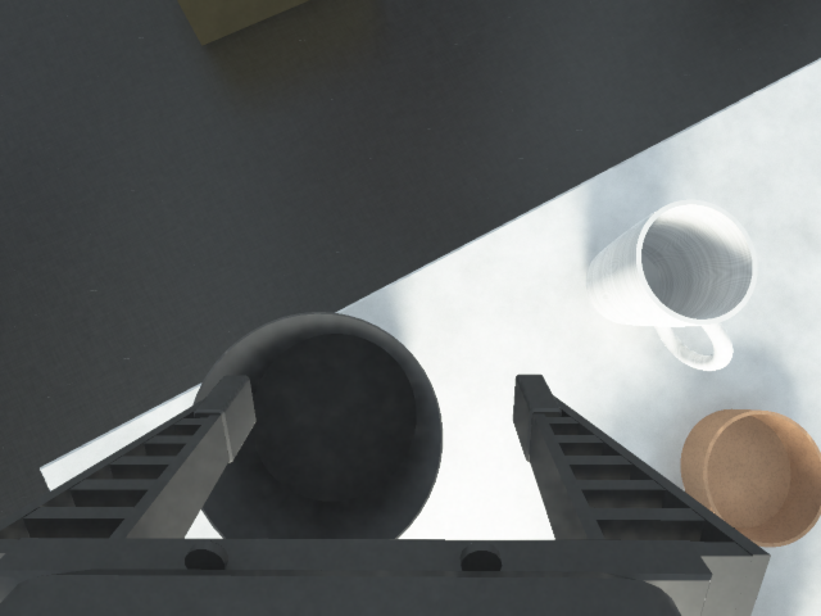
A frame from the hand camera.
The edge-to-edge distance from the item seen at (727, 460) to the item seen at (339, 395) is 197 millimeters.
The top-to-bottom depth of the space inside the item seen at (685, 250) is 78 millimeters.
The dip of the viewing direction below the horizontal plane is 82°.
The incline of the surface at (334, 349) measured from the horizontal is 0°.
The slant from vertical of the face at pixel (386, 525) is 1°.
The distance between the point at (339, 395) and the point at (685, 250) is 265 millimeters.
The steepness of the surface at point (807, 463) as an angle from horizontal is 87°.
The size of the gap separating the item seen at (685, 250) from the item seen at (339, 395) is 140 millimeters.
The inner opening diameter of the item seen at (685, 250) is 70 millimeters.
